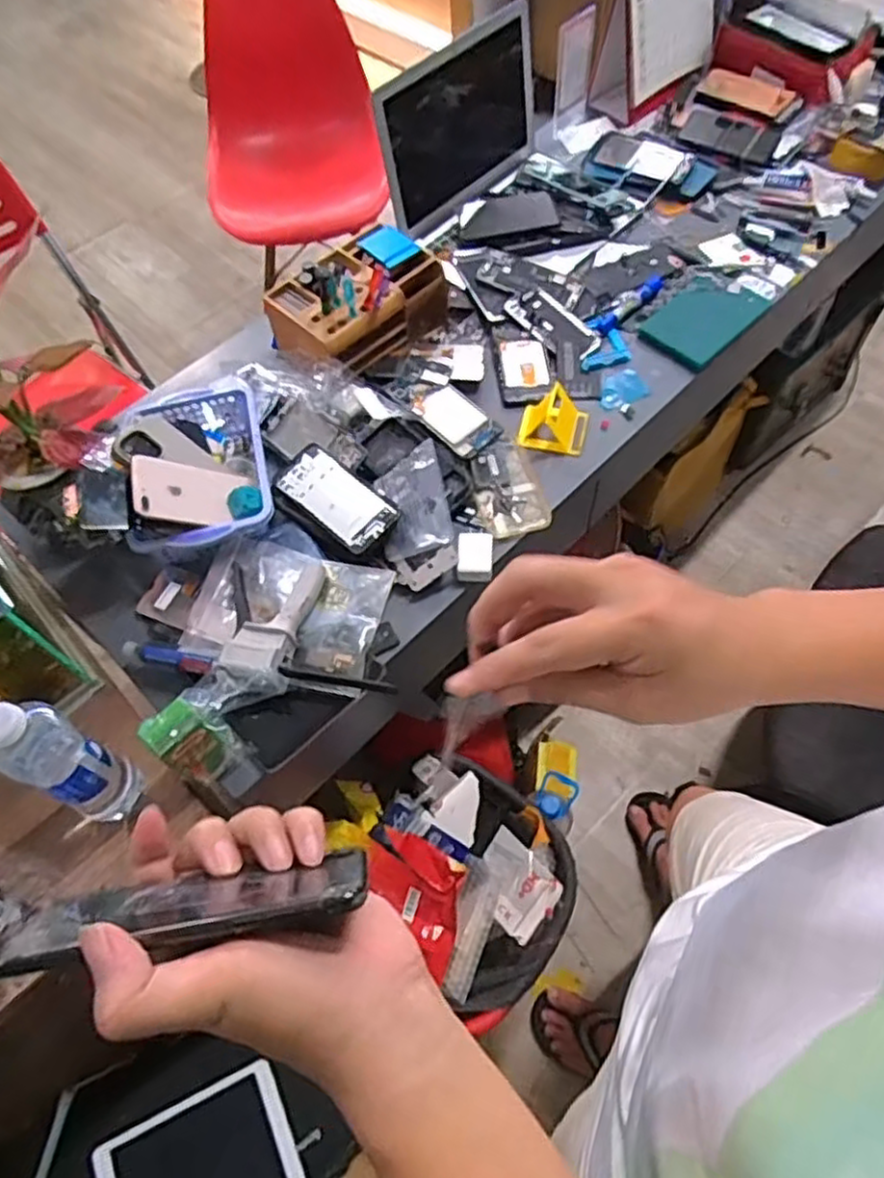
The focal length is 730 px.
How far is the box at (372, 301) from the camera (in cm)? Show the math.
Edges: (263, 306), (449, 306)
Real size across the line of sight ≈ 24.9 cm
Size in pixels = 449 − 263 = 186 px
Depth = focal length × real size ÷ size in pixels = 730 × 24.9 ÷ 186 = 97.7 cm
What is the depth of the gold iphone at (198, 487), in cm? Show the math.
Edges: (130, 464), (252, 486)
Real size across the line of sight ≈ 14.0 cm
Size in pixels = √((252 − 130)² + (486 − 464)²) = 124 px
Depth = focal length × real size ÷ size in pixels = 730 × 14.0 ÷ 124 = 82.4 cm
